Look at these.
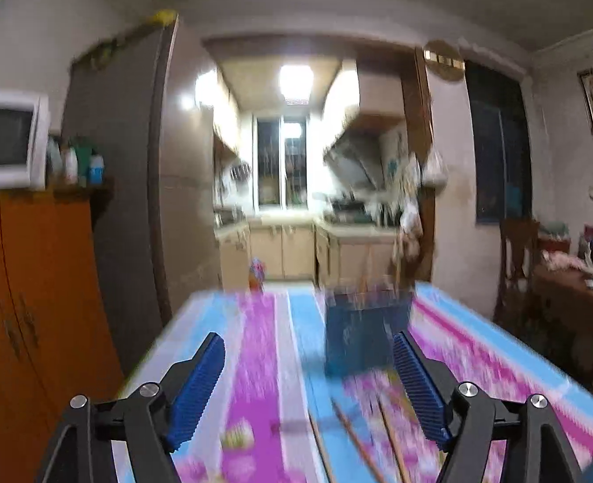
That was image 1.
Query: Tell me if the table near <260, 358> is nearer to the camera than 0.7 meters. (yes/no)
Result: yes
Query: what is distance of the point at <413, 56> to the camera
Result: 1.43 meters
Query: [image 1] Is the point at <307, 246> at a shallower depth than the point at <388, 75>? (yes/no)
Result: no
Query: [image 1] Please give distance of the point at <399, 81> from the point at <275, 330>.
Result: 1.97 meters
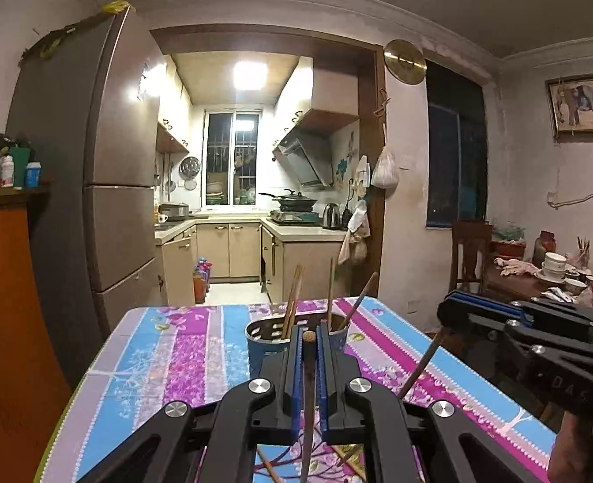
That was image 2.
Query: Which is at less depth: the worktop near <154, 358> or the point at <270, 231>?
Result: the worktop near <154, 358>
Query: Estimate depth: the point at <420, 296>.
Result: 1.81 meters
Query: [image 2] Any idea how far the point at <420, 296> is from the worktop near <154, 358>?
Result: 1.81 meters
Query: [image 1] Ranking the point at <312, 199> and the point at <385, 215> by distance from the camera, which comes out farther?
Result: the point at <312, 199>
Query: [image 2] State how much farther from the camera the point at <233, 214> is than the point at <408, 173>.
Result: 1.69 meters
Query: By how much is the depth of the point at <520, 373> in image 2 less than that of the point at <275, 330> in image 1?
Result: 0.50 meters
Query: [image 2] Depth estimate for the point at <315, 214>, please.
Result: 2.40 meters
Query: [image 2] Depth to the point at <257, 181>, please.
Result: 3.71 meters
